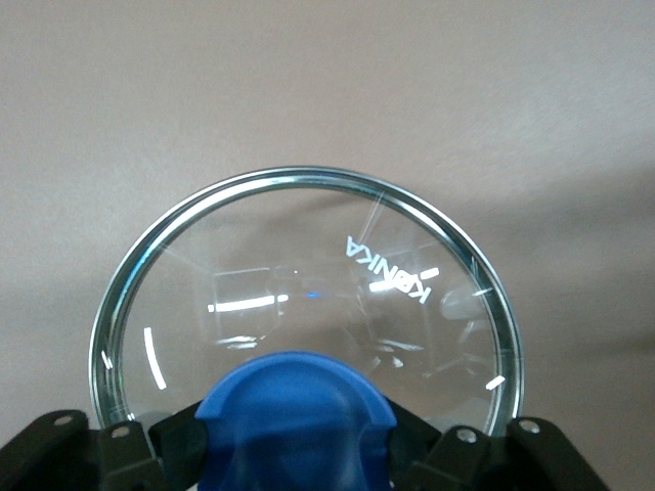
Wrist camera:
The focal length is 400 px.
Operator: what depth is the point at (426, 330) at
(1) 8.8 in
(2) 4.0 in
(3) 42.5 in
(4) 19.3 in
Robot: (1)
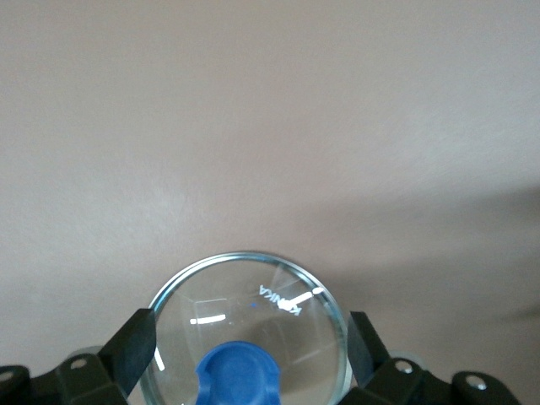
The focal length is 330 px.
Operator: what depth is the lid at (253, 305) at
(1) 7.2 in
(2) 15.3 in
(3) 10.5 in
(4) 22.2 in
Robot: (3)
